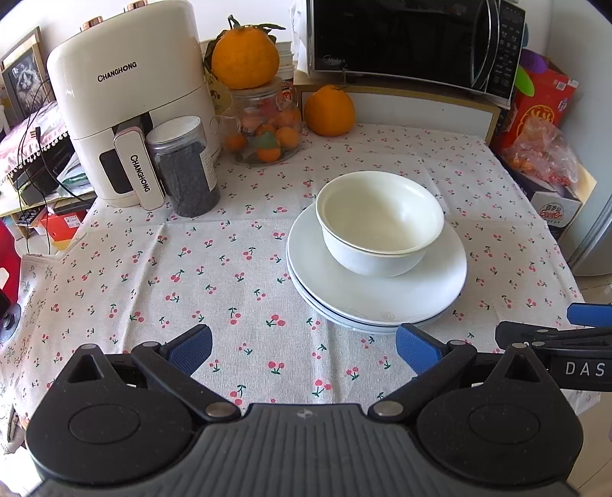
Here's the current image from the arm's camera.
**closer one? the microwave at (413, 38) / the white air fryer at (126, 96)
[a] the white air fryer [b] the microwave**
a

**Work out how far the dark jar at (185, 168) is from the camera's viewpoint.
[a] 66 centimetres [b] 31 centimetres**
b

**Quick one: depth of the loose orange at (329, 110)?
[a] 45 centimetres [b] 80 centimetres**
a

